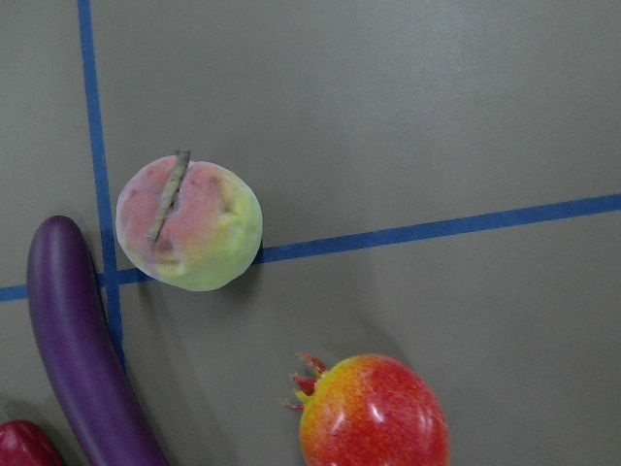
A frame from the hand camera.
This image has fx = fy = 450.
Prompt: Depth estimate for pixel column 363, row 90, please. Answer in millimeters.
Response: 305 millimeters

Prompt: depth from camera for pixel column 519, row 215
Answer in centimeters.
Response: 28.3 centimeters

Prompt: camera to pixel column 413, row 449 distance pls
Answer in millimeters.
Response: 217 millimeters

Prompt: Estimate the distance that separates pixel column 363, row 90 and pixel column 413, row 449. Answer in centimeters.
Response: 22.1 centimeters

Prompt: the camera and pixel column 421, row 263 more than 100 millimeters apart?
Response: Yes

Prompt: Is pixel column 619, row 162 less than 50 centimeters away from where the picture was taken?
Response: Yes

